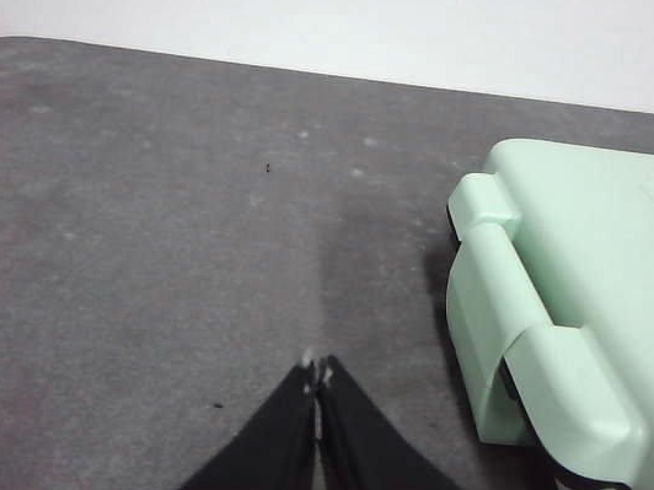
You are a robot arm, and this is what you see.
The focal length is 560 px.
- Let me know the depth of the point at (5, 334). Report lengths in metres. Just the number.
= 0.273
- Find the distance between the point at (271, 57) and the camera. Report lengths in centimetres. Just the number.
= 67.9
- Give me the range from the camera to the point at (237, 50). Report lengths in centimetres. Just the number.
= 67.4
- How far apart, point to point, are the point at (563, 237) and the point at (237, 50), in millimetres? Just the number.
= 528
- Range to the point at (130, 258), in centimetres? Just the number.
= 33.5
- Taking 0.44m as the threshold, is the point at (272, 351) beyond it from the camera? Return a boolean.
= false
